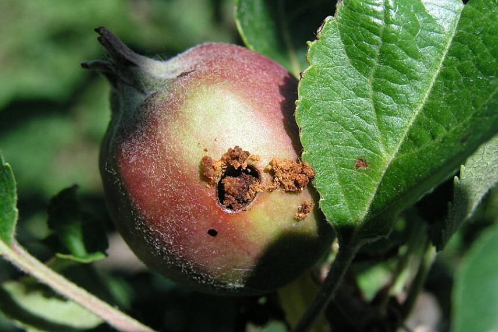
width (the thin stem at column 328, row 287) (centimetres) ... 0.2
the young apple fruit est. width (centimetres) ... 2.9
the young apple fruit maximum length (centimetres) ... 4.5
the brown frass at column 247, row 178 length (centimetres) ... 1.5
